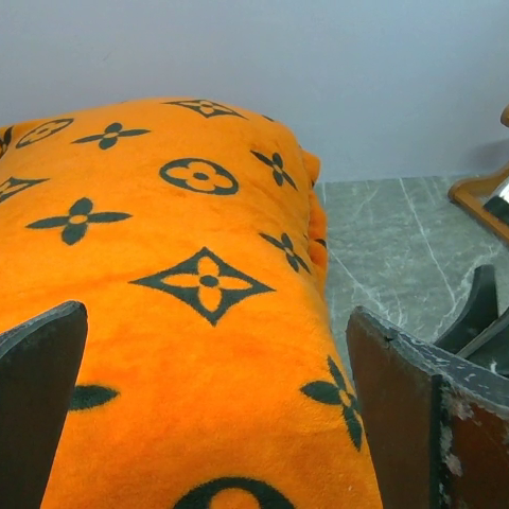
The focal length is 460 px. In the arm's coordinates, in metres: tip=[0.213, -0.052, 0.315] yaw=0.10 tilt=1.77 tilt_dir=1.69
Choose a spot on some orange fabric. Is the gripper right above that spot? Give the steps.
Orange fabric: pixel (145, 214)
Going straight down, the gripper lands at: (205, 446)
Offset right in the image ≈ -0.049 m
Offset up in the image ≈ 0.152 m
Image right, in the arm's axes = (cos(yaw), sin(yaw)) = (cos(0.10), sin(0.10)) = (0.995, 0.100)
Image up, in the arm's axes = (-sin(yaw), cos(yaw)) = (-0.100, 0.995)
Move = offset right · image right + offset up · image up = -0.049 · (0.995, 0.100) + 0.152 · (-0.100, 0.995) = (-0.064, 0.146) m
New position = tip + move = (0.213, -0.052) + (-0.064, 0.146) = (0.149, 0.094) m
Distance to move = √((-0.064)² + 0.146²) = 0.159 m
Lined up (within 0.02 m)? 0.159 ≥ 0.02, so no
